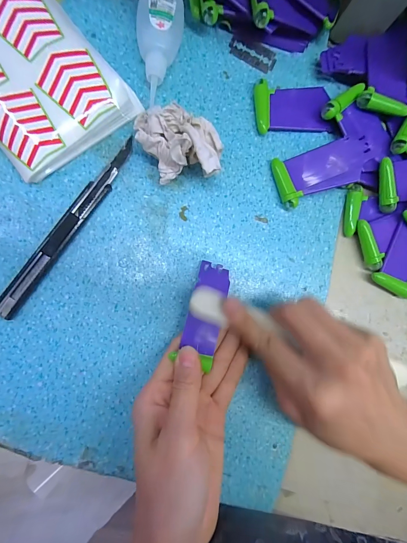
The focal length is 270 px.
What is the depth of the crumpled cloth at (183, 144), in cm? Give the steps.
Opposite edges: (135, 140), (220, 140)
Physical size: about 6.4 cm
Size in the image = 220 - 135 = 85 px
Depth = focal length * physical size / size in the image = 270 * 6.4 / 85 = 20.3 cm
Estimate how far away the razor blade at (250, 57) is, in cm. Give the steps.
Opposite edges: (230, 40), (274, 65)
Physical size: about 4.4 cm
Size in the image = sqrt((274 - 230)^2 + (65 - 40)^2) = 51 px
Depth = focal length * physical size / size in the image = 270 * 4.4 / 51 = 23.3 cm
